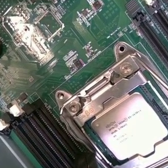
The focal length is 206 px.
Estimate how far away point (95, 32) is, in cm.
14.2
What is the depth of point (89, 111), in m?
0.151
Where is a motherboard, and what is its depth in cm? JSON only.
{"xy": [33, 36], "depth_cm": 15.4}
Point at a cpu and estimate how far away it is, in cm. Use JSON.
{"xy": [135, 125], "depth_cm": 14.5}
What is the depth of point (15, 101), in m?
0.172
